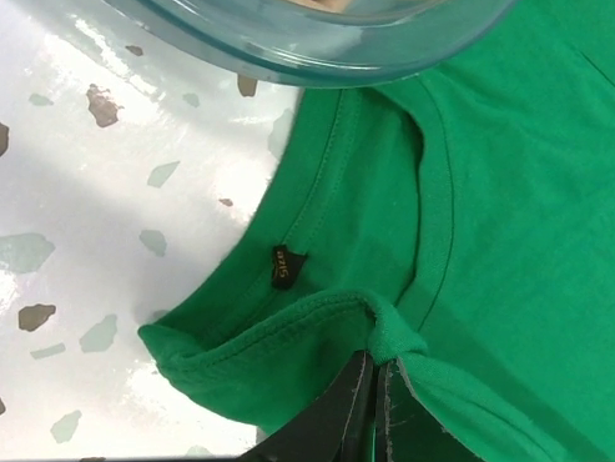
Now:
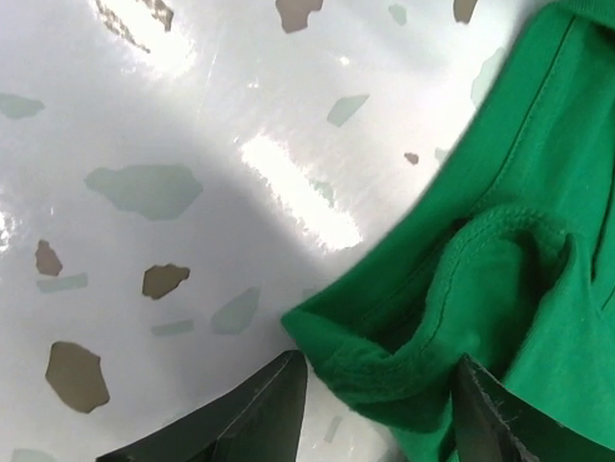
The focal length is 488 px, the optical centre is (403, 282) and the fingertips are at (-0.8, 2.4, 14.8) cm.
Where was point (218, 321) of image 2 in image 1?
[86, 342]
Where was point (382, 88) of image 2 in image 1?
[189, 154]
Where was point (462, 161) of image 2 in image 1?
[271, 199]
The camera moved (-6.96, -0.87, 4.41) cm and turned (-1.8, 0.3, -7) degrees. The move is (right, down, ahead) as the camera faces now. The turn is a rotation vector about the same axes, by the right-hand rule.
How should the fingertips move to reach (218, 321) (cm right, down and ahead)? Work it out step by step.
Same point in image 1: (86, 342)
Lens distortion: small
Corrected for the turn = (86, 342) rotated by (1.8, -0.3, 7) degrees = (79, 287)
Disparity in x = 79 − 218 = -139 px
Pixels from centre = 79 − 403 = -324 px
Depth = (focal length × move right − pixels from centre × move ahead) ÷ disparity = (488 × (-6.96) − (-324) × 4.41) ÷ (-139) = (-3396.48 − (-1428.84)) ÷ (-139) = -1967.64 ÷ (-139) = 14.2 cm
Right of the camera = (x − centre x) × depth ÷ focal length = (218 − 403) × 14.2 ÷ 488 = -5.4 cm
Down from the camera = (y − centre y) × depth ÷ focal length = (321 − 282) × 14.2 ÷ 488 = 1.1 cm
Offset = (right, down, depth) − fingertips = (-5.4, 1.1, 14.2) − (-0.8, 2.4, 14.8) = (-4.6, -1.3, -0.6) cm
Between the fingers? maybe
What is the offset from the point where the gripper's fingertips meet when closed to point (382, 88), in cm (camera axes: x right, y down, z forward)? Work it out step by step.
Same point in image 1: (189, 154)
Lens distortion: small
Corrected for the turn = (189, 154) rotated by (1.8, -0.3, 7) degrees = (202, 112)
Disparity in x = 202 − 382 = -180 px
Pixels from centre = 202 − 403 = -201 px
Depth = (focal length × move right − pixels from centre × move ahead) ÷ disparity = (488 × (-6.96) − (-201) × 4.41) ÷ (-180) = (-3396.48 − (-886.41)) ÷ (-180) = -2510.07 ÷ (-180) = 13.9 cm
Right of the camera = (x − centre x) × depth ÷ focal length = (382 − 403) × 13.9 ÷ 488 = -0.6 cm
Down from the camera = (y − centre y) × depth ÷ focal length = (88 − 282) × 13.9 ÷ 488 = -5.5 cm
Offset = (right, down, depth) − fingertips = (-0.6, -5.5, 13.9) − (-0.8, 2.4, 14.8) = (0.2, -7.9, -0.9) cm
Between the fingers? no
